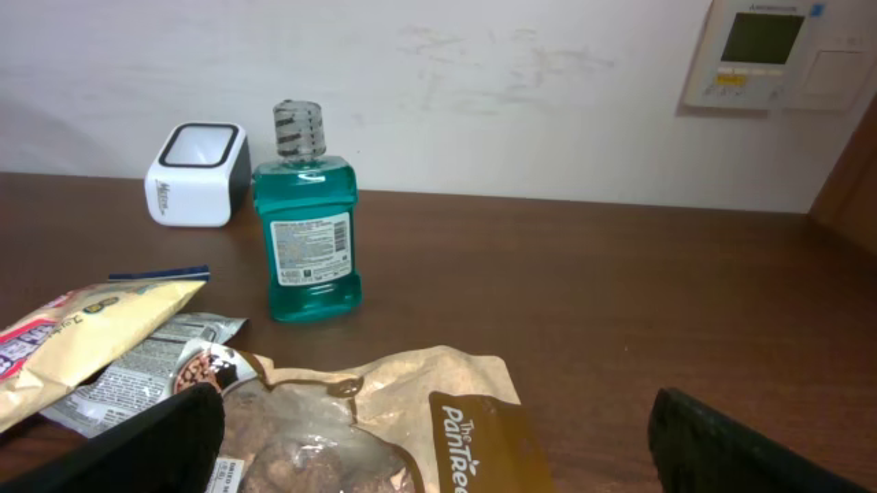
### Would a leftward sideways sweep of the gripper, in the camera's view, be the direction that could clip the barcode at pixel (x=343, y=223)?
Yes.

### If a person looks straight into the lens, is the snack packet at pixel (x=59, y=344) on their right side relative to the barcode?
Yes.

### Spin the picture a full turn in its own plane. Which side of the snack packet at pixel (x=59, y=344) is the blue bottle at pixel (x=306, y=193) on then, right or left?
Right.

### Calling sorted(objects, key=lambda o: o.y) on pixel coordinates with y pointing down, which is last, the snack packet at pixel (x=59, y=344) or the blue bottle at pixel (x=306, y=193)?
The snack packet.

### Which half of a non-mirrored copy of this photo contains the blue bottle at pixel (x=306, y=193), right or left?
Left.

